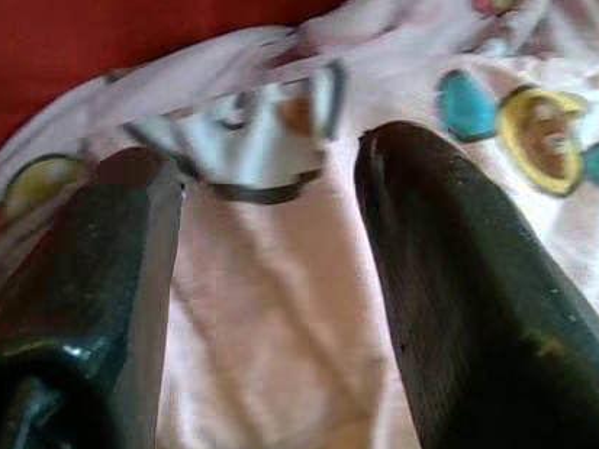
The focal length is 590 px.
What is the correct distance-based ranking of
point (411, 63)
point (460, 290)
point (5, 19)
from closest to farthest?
point (460, 290) < point (5, 19) < point (411, 63)

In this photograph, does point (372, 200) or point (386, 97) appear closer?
point (372, 200)

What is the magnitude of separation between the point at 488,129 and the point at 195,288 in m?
0.195

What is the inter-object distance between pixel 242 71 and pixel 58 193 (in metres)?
0.169

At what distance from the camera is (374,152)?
93 mm

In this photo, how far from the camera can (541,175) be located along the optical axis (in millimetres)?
348

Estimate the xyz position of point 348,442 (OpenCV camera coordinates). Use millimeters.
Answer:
(25, 114, 295)

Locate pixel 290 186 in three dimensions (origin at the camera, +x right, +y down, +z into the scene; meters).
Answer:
(-0.006, -0.021, 0.327)

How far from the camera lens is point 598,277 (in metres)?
0.345

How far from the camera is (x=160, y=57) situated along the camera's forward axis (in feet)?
1.487

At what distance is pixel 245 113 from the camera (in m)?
0.350

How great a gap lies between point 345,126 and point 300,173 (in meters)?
0.039

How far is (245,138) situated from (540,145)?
0.176 meters

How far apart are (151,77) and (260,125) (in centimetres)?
12.7

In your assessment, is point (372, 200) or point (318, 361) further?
point (318, 361)

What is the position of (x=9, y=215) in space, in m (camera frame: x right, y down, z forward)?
(-0.193, -0.006, 0.367)

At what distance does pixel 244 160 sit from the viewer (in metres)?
0.334

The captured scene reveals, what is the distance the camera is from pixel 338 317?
30.6cm

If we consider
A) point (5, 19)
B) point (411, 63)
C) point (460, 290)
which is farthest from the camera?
point (411, 63)

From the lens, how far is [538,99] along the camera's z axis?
14.34 inches

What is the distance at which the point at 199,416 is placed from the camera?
0.302 metres

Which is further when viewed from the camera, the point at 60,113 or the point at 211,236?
the point at 60,113

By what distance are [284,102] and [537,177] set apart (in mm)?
155
